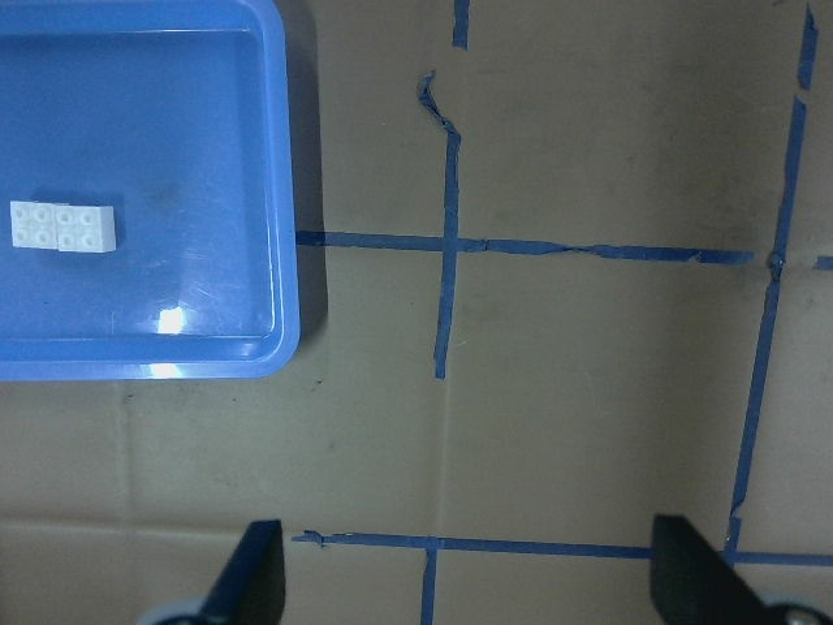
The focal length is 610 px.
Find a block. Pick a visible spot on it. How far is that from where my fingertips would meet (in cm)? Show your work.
Where the fingertips would meet: pixel (463, 530), depth ~ 16.0 cm
Block: pixel (33, 218), depth ~ 42.1 cm
Ahead = object depth - fingertip depth = 42.1 - 16.0 = 26.1 cm
Right of the fingertips ~ -28.1 cm
Down from the fingertips ~ -12.4 cm
Total distance = sqrt(ahead**2 + right**2 + down**2) = sqrt(26.1**2 + (-28.1)**2 + (-12.4)**2) = 40.3 cm
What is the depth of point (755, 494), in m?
0.473
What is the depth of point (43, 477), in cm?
48.3
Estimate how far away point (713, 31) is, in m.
0.407
